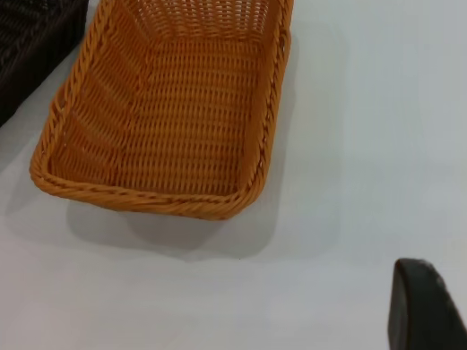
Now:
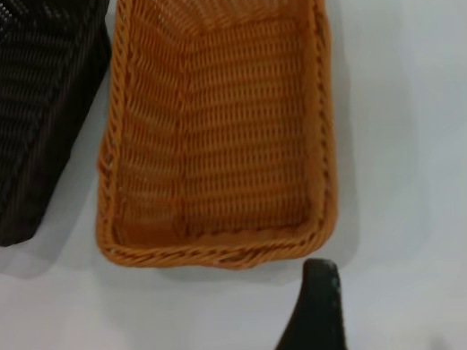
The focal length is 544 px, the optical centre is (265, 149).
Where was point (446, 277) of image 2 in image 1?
[344, 280]
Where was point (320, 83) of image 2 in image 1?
[273, 83]
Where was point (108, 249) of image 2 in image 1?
[40, 176]
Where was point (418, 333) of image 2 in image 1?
[309, 324]
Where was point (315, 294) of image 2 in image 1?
on the gripper
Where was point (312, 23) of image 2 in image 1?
[276, 38]
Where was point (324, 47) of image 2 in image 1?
[282, 58]
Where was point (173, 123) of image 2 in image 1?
[127, 101]
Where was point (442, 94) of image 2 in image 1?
[370, 131]
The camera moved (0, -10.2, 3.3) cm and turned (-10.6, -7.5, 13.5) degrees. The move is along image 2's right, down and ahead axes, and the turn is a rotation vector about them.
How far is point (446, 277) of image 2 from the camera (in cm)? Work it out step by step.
Match in image 1: (344, 280)
Lens distortion: small
Corrected for the turn = (344, 280) rotated by (10.6, 7.5, -13.5) degrees = (432, 150)
Shift in y = 150 - 277 = -127 px
Pixels from centre = 150 - 149 = 1 px
Depth = (focal length * move down - pixels from centre * move ahead) / shift = (544 * (-10.2) - 1 * 3.3) / (-127) = (-5548.8 - 3.3) / (-127) = -5552.1 / (-127) = 43.7 cm
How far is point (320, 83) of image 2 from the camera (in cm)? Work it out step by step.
Match in image 1: (273, 83)
Lens distortion: small
Corrected for the turn = (273, 83) rotated by (10.6, 7.5, -13.5) degrees = (317, -32)
Shift in y = -32 - 83 = -115 px
Pixels from centre = -32 - 149 = -181 px
Depth = (focal length * move down - pixels from centre * move ahead) / shift = (544 * (-10.2) - (-181) * 3.3) / (-115) = (-5548.8 - (-597.3)) / (-115) = -4951.5 / (-115) = 43.1 cm
